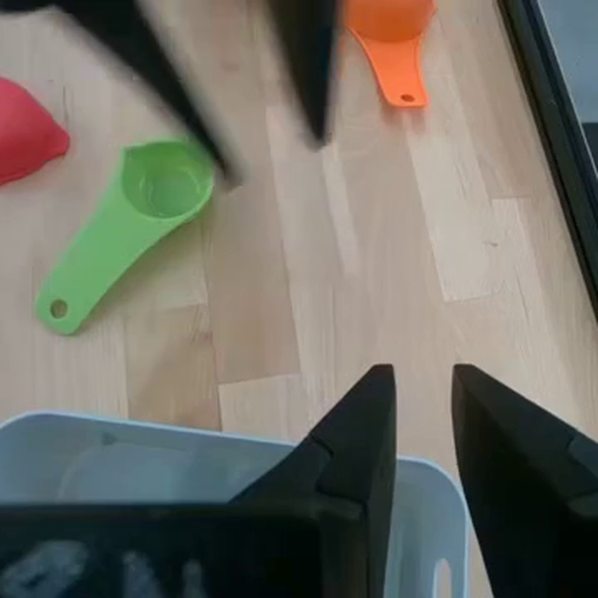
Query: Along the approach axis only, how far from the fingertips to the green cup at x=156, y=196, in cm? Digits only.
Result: 21.8
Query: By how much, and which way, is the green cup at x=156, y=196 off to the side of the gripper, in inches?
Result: left by 5.4
